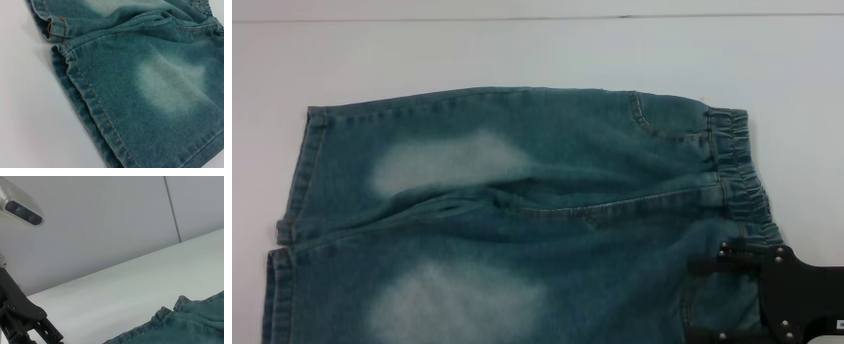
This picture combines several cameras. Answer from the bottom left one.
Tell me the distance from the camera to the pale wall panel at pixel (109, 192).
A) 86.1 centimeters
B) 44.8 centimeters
A) 86.1 centimeters
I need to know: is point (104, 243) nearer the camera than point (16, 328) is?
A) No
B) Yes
A) No
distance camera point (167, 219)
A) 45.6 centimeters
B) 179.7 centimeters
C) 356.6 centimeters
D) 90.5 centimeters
D) 90.5 centimeters
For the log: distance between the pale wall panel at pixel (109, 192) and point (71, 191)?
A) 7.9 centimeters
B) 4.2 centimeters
A) 7.9 centimeters
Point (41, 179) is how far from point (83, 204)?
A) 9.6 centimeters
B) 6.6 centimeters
A) 9.6 centimeters
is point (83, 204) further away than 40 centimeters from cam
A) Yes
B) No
A) Yes
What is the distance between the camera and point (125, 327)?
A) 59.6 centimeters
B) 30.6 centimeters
A) 59.6 centimeters
